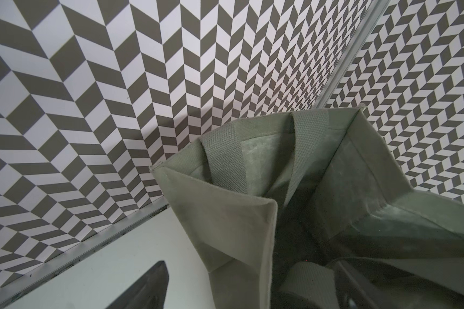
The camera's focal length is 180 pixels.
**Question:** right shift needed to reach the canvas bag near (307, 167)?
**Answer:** yes

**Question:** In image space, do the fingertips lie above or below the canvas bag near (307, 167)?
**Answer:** below

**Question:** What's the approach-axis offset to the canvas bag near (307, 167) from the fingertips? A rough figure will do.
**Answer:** 171 mm

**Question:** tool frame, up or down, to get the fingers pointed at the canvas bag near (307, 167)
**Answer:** down

